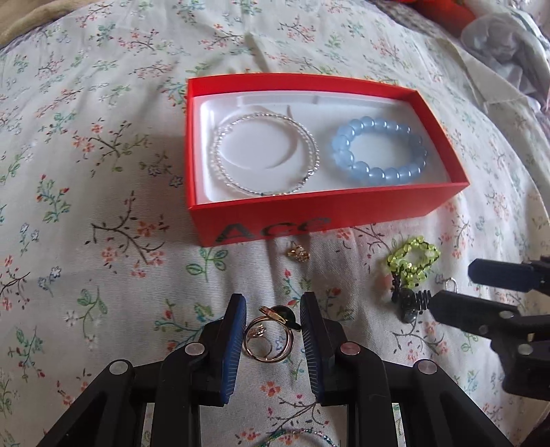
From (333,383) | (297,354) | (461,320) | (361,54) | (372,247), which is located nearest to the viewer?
(333,383)

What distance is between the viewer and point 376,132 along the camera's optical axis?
0.160 metres

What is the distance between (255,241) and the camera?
0.534 ft

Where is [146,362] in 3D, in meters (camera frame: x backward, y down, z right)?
(-0.122, 0.078, -0.077)

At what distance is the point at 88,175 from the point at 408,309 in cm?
25.4

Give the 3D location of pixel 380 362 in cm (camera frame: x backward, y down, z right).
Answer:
(-6.8, 4.2, 3.4)

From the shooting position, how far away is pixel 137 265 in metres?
0.137

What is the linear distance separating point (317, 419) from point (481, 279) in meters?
0.151

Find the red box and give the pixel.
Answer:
(309,213)

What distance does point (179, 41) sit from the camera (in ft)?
0.814

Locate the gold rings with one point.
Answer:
(269,337)

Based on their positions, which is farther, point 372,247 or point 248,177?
point 372,247

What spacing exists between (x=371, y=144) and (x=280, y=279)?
11.0cm

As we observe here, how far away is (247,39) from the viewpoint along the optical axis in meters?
0.265

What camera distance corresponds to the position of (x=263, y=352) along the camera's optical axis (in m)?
0.138

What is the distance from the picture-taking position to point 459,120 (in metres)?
0.263

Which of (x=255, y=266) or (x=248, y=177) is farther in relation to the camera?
(x=255, y=266)

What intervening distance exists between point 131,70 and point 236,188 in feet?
0.768

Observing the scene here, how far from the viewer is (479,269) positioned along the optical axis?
0.451 feet
